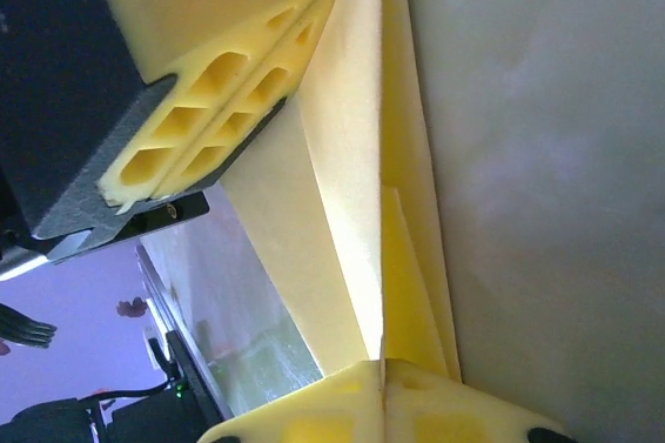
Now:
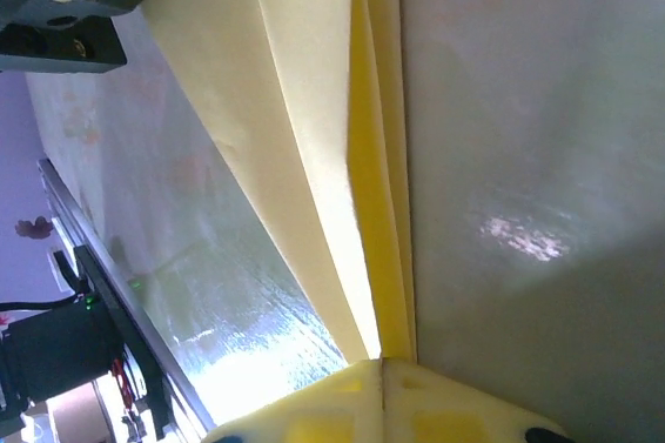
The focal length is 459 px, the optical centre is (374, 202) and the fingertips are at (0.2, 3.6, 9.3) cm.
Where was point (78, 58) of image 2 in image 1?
[168, 222]
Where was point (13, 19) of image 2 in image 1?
[125, 224]
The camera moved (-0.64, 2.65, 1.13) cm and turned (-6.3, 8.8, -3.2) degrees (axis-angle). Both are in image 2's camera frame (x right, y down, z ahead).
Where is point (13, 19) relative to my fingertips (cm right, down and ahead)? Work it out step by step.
Match in image 1: (125, 224)
Lens distortion: small
Without the rotation = (125, 224) rotated by (6.3, -8.8, 3.2) degrees = (24, 155)
Shift in y = 155 - 19 = 136 px
Pixels from centre = 155 - 202 = -47 px
Depth = (focal length · move down - pixels from centre · move ahead) / shift = (459 · 2.65 - (-47) · 1.13) / 136 = (1216.35 - (-53.11)) / 136 = 1269.46 / 136 = 9.3 cm
Right of the camera = (x - centre x) · depth / focal length = (13 - 374) · 9.3 / 459 = -7.3 cm
Down from the camera = (y - centre y) · depth / focal length = (19 - 202) · 9.3 / 459 = -3.7 cm
From the fingertips = (right, down, depth) - fingertips = (-7.3, -3.7, 9.3) - (0.2, 3.6, 9.3) = (-7.5, -7.3, 0.0) cm
Between the fingers? no
